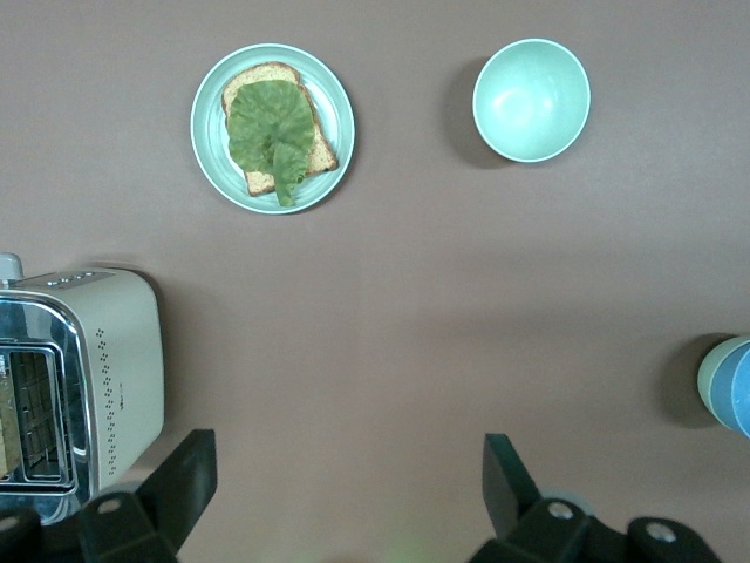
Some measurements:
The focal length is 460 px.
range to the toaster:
44.4 cm
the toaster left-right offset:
left 28.2 cm
